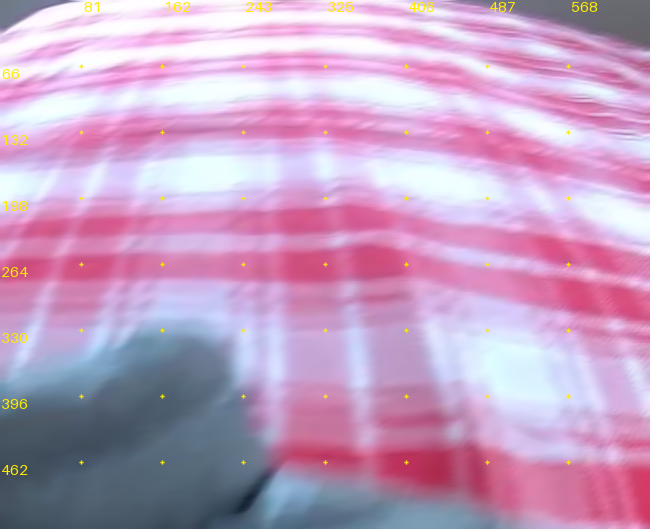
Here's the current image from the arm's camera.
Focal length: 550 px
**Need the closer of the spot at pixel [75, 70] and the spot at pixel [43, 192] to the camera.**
The spot at pixel [43, 192]

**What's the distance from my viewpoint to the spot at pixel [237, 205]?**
345 millimetres

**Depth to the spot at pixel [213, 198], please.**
352 millimetres

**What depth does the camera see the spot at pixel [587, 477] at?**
211 millimetres

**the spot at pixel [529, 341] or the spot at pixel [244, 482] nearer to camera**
The spot at pixel [244, 482]

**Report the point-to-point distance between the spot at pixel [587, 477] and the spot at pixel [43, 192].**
379 millimetres

